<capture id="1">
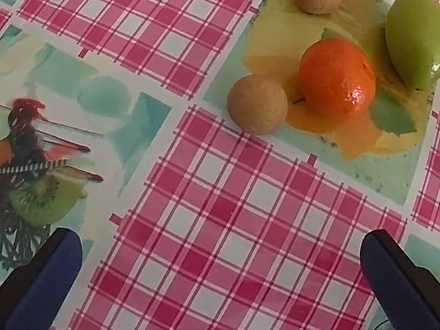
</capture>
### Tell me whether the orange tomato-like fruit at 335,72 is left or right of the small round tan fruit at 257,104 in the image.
right

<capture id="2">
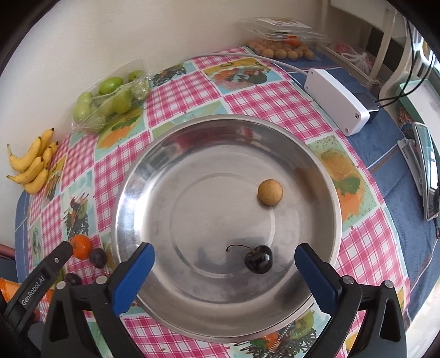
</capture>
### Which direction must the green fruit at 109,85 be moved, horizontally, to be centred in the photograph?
right

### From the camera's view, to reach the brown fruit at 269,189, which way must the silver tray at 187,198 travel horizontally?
right

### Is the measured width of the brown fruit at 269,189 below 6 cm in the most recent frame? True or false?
True

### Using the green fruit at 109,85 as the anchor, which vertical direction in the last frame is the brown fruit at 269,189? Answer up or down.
down

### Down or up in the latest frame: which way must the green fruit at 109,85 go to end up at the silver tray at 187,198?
down

